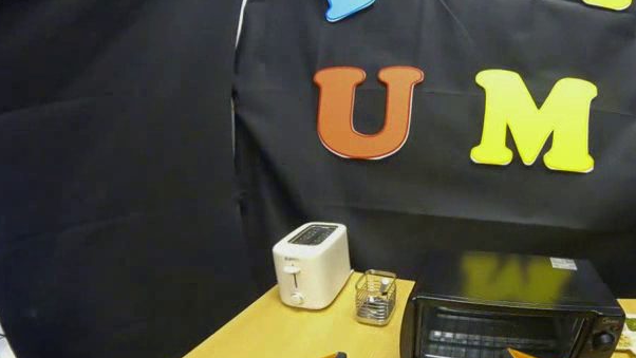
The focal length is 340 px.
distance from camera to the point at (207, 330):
925 millimetres
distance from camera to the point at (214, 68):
894 millimetres
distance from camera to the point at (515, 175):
749 millimetres
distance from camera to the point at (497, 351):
415 millimetres
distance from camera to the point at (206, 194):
928 millimetres
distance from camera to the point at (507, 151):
757 millimetres
